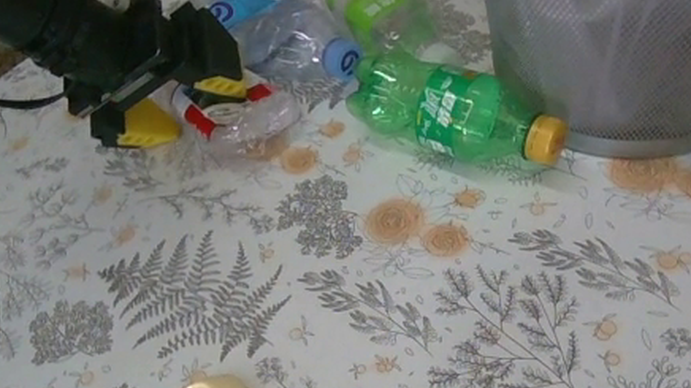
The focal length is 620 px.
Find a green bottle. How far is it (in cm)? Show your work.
Position in the image: (458, 113)
Edge pixels: (447, 153), (469, 72)
Apparent size = √((469 − 447)² + (153 − 72)²) = 84 px
Actual size ≈ 5.5 cm
Distance from the camera = focal length × actual size / apparent size = 620 × 5.5 / 84 = 40.6 cm
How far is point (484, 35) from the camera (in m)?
0.537
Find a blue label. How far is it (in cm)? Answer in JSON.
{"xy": [248, 2], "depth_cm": 54.7}
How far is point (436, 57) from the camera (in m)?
0.469
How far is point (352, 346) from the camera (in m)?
0.382
